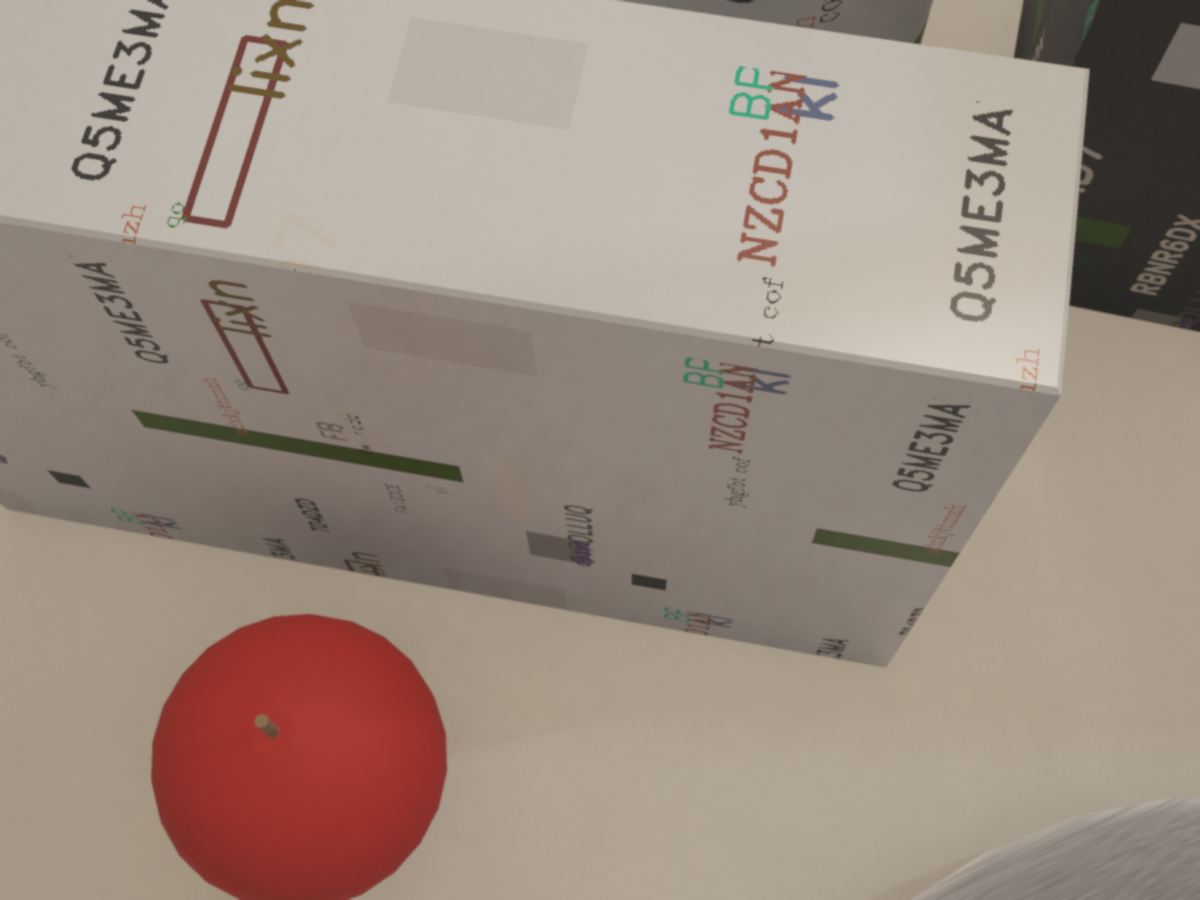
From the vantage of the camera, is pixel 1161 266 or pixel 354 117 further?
pixel 1161 266

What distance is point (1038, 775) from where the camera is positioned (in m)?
0.345

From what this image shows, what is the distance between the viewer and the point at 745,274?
0.219m

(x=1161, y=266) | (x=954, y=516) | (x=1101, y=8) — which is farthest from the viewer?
(x=1161, y=266)

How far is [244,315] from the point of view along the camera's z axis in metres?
0.239

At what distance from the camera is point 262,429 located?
0.936 ft

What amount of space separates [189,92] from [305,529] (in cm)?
12.9

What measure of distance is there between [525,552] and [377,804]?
0.198 ft

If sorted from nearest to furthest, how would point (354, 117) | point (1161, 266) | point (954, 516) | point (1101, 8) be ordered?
point (354, 117) < point (954, 516) < point (1101, 8) < point (1161, 266)

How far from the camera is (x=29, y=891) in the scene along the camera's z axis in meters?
0.339

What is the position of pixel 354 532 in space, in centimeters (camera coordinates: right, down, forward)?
(-5.3, 1.8, 33.5)

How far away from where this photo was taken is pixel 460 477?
0.948 ft

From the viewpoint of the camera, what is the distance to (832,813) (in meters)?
0.343

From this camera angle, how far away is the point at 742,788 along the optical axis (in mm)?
345

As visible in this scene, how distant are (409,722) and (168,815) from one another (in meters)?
0.050

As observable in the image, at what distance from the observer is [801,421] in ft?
0.774

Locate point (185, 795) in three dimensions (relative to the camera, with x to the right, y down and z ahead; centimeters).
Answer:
(-8.0, 6.7, 29.8)

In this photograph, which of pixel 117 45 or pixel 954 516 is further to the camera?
pixel 954 516

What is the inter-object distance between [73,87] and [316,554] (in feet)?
0.485

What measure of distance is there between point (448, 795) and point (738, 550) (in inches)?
3.81

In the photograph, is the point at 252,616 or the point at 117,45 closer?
the point at 117,45

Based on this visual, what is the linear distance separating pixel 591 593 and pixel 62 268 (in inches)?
5.80

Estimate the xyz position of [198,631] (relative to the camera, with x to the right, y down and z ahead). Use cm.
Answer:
(-9.4, 4.2, 36.1)
